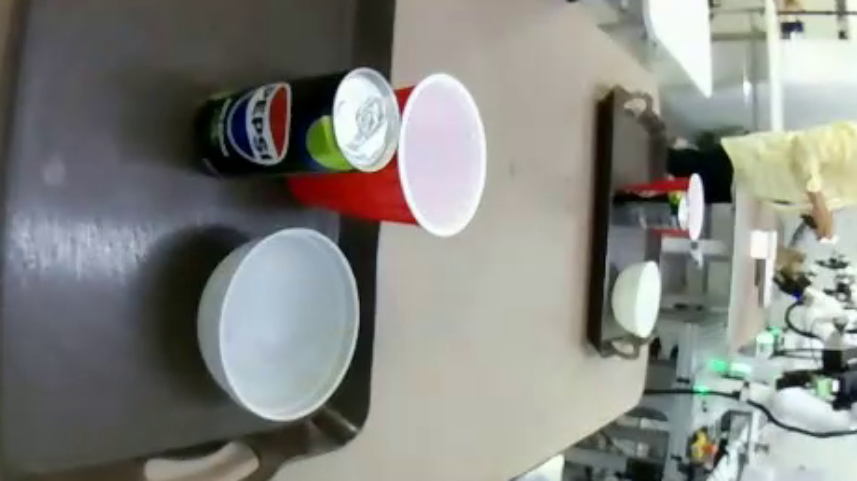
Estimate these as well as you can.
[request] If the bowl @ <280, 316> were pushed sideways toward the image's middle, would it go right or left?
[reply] Right.
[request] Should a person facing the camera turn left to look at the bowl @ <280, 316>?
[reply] No.
